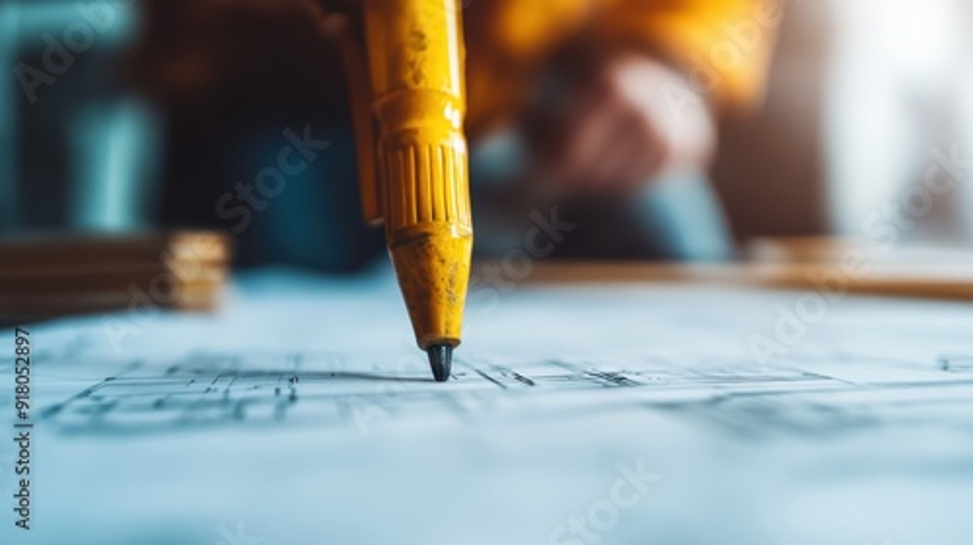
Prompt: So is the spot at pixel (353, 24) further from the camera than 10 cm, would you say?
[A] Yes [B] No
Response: A

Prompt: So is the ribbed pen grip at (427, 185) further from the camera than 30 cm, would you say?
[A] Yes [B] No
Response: B

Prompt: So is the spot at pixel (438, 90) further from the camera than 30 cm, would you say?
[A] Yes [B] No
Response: B

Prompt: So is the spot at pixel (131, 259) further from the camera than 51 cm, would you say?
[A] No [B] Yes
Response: A

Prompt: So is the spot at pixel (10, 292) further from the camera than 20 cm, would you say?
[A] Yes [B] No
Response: A

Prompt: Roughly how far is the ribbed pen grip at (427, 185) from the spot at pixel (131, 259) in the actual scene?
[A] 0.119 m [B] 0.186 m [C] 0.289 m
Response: A

